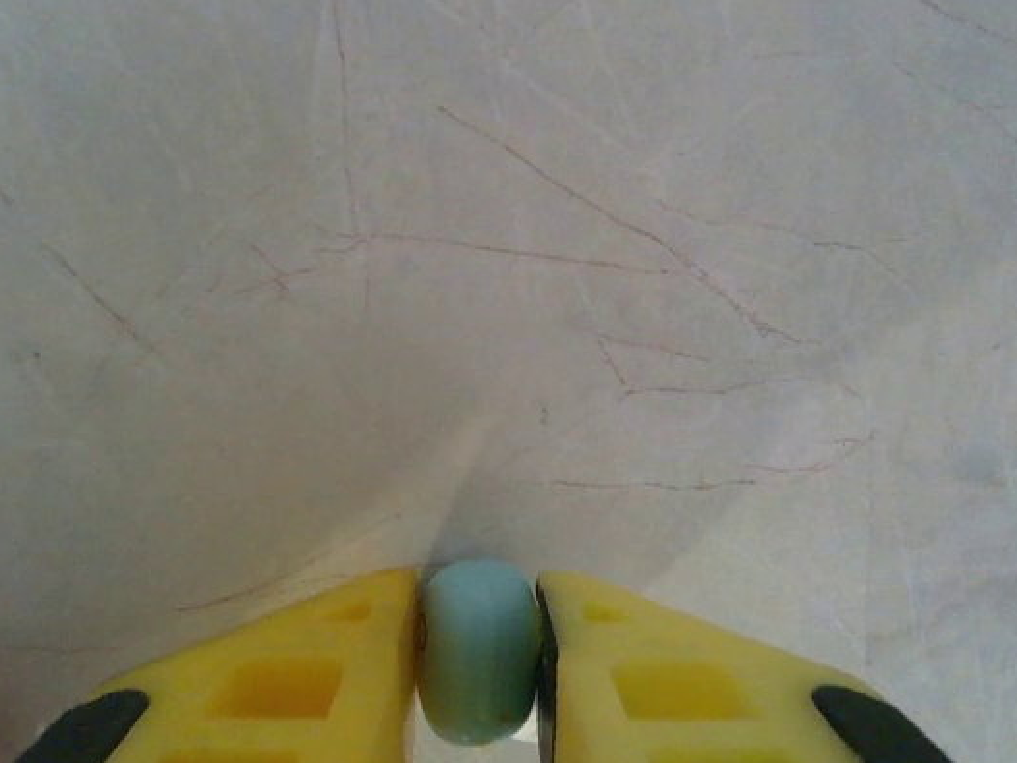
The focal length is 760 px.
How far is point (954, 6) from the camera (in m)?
0.10
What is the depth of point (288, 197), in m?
0.08
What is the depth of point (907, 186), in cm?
10.8
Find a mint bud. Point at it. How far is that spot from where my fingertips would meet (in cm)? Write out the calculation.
Where the fingertips would meet: pixel (477, 611), depth ≈ 9.3 cm
Mint bud: pixel (479, 655), depth ≈ 8.1 cm
Ahead = object depth − fingertip depth = 8.1 − 9.3 = -1.2 cm
Right of the fingertips ≈ 0.0 cm
Down from the fingertips ≈ 0.0 cm
Total distance = √(ahead² + right² + down²) = √((-1.2)² + 0.0² + 0.0²) = 1.2 cm
